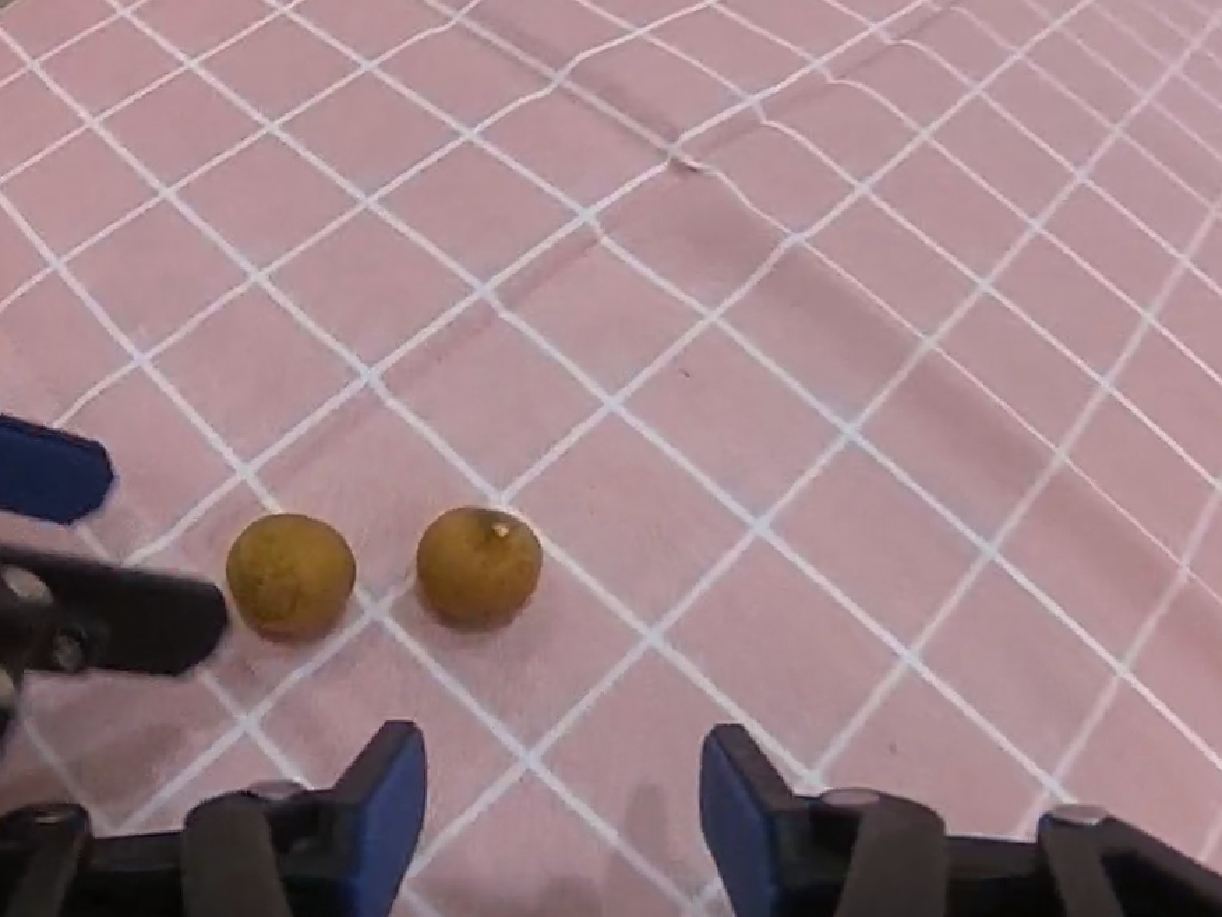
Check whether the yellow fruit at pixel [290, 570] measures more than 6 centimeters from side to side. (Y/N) N.
